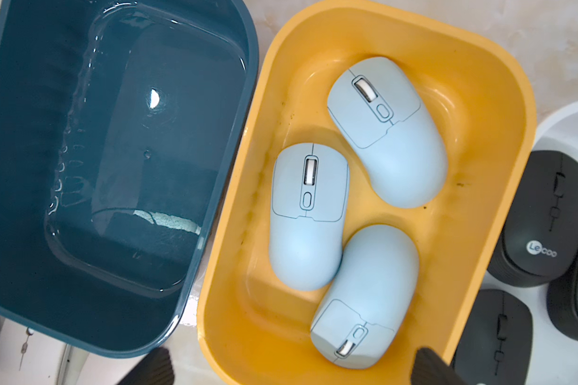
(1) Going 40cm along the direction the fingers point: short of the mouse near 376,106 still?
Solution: No
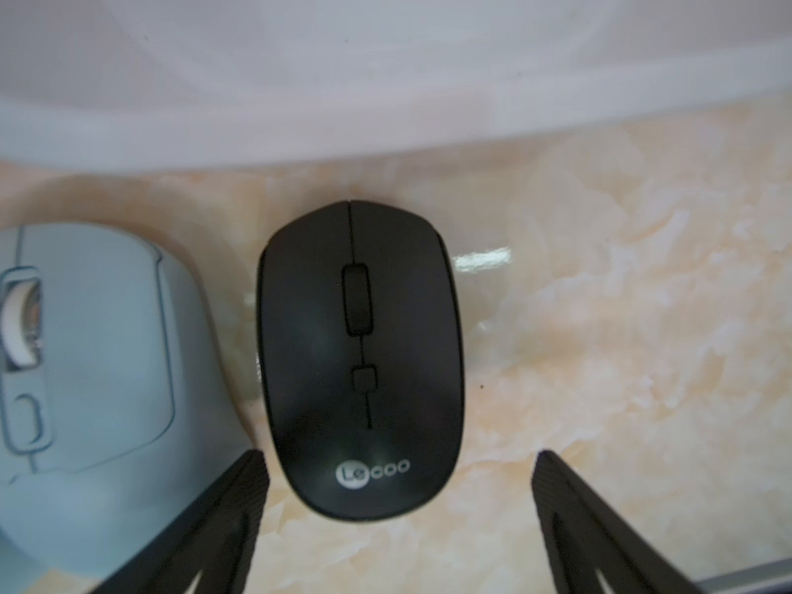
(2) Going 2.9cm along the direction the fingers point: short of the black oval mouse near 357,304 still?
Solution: No
